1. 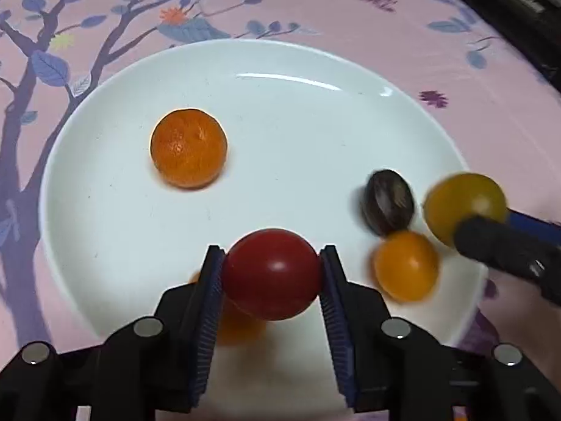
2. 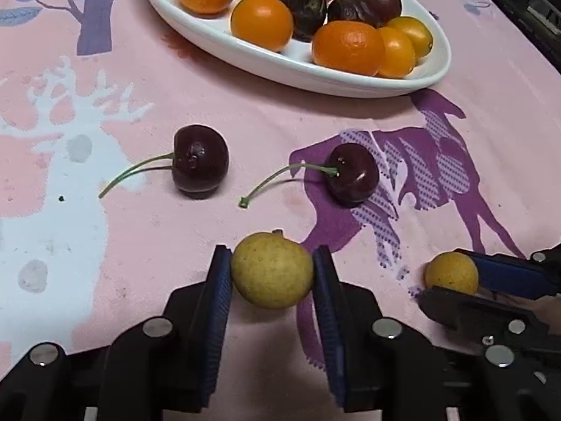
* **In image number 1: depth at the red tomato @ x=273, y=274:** 10.4 centimetres
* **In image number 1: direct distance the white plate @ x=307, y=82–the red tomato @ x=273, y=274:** 20.5 centimetres
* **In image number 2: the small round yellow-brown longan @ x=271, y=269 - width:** 2.5 centimetres
